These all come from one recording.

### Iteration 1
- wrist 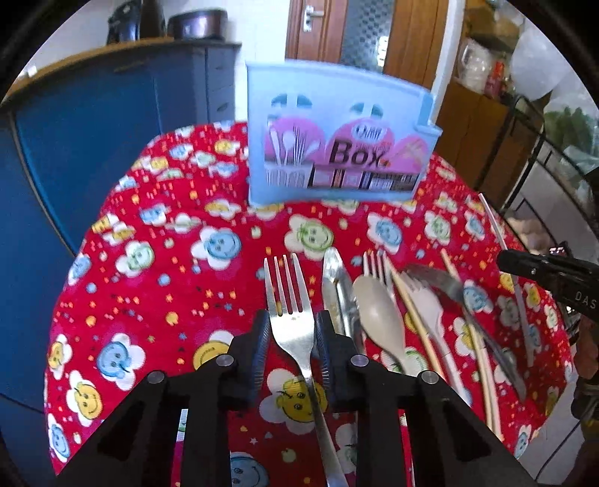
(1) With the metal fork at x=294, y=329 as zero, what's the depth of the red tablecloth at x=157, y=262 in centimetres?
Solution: 3.1
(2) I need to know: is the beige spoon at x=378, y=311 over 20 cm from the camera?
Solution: No

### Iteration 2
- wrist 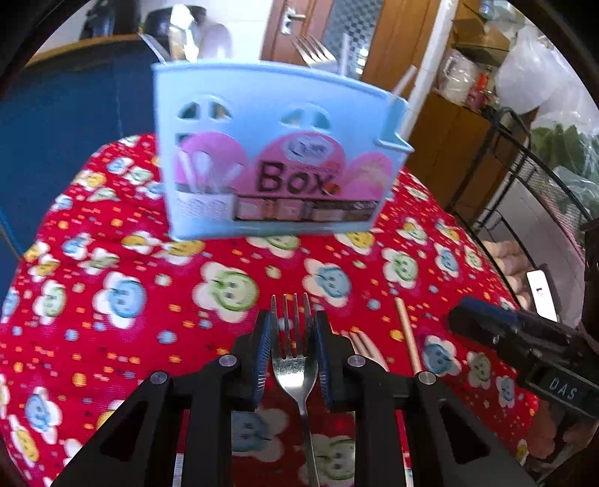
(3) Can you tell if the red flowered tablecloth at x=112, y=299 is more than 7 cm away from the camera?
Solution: Yes
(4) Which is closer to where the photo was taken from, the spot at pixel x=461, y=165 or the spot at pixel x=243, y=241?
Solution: spot at pixel x=243, y=241
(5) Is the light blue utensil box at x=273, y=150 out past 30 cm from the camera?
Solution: No
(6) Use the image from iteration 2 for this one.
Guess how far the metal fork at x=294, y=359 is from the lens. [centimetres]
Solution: 11.6

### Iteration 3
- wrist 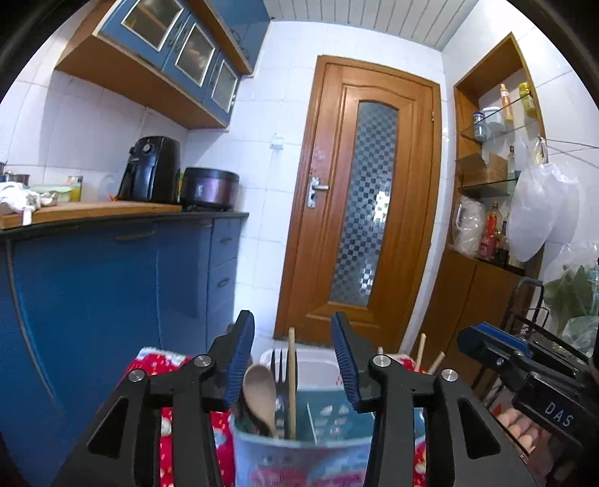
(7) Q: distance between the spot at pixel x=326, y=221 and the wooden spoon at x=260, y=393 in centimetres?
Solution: 122.1
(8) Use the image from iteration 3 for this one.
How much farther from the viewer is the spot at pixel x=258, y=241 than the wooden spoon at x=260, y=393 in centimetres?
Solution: 122.9
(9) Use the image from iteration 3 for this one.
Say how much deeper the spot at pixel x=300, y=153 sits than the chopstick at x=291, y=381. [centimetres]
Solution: 110.5
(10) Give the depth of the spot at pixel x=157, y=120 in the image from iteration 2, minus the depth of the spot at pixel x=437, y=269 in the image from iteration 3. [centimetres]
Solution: -109.9
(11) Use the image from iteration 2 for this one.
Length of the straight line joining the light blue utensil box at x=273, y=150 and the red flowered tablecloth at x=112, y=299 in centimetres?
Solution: 14.3
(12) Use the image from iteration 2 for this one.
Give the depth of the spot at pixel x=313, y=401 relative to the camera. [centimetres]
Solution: 11.3
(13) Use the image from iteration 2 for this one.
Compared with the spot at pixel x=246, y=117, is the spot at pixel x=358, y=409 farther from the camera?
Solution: No
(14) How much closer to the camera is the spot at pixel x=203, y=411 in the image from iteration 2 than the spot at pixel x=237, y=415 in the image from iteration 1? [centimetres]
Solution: 5.1
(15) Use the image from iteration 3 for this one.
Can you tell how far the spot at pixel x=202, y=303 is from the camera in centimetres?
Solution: 100.6
